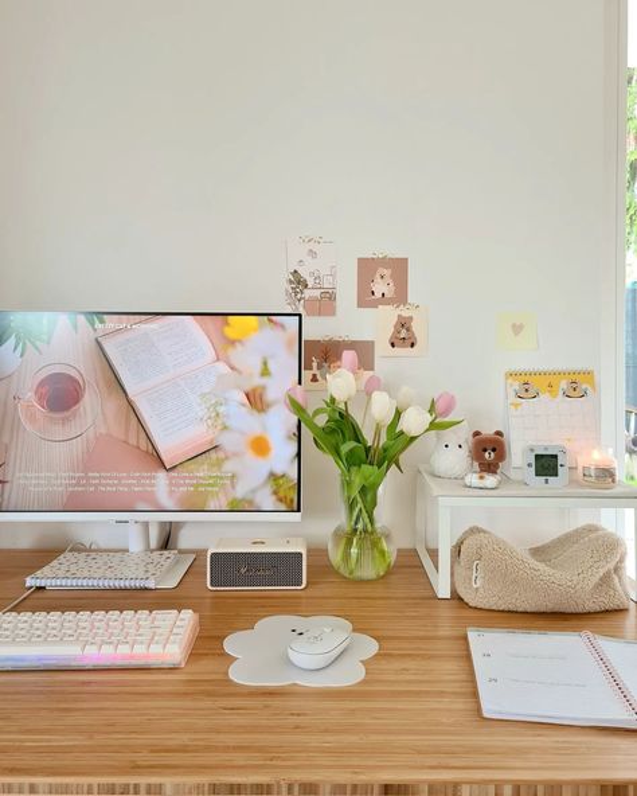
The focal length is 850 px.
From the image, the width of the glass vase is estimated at 0.10 m.
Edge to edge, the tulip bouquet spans 0.23 m.
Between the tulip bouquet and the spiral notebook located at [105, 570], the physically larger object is the tulip bouquet.
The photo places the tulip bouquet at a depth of 1.38 m.
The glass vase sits 1.38 m from the camera.
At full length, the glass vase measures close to 0.17 m.
